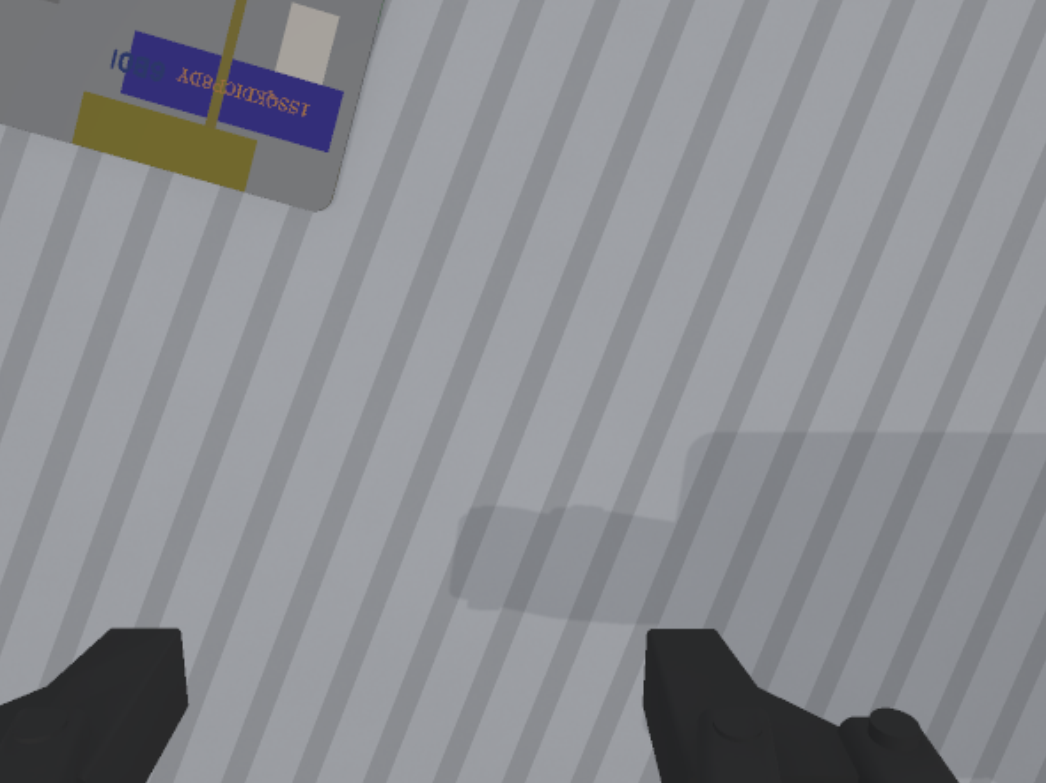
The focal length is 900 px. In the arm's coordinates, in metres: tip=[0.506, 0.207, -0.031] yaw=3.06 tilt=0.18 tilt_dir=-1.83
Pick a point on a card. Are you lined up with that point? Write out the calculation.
Card: at (148, 25)
Going straight down, the gripper lands at: (435, 544)
Offset right in the picture ≈ -0.047 m
Offset up in the picture ≈ 0.088 m
Picture right, in the arm's axes = (cos(yaw), sin(yaw)) = (cos(3.06), sin(3.06)) = (-0.997, 0.082)
Picture up, in the arm's axes = (-sin(yaw), cos(yaw)) = (-0.082, -0.997)
Move = offset right × picture right + offset up × picture up = -0.047 × (-0.997, 0.082) + 0.088 × (-0.082, -0.997) = (0.040, -0.092) m
New position = tip + move = (0.506, 0.207) + (0.040, -0.092) = (0.546, 0.115) m
Distance to move = √(0.040² + (-0.092)²) = 0.100 m
Lined up (within 0.02 m)? 0.100 ≥ 0.02, so no
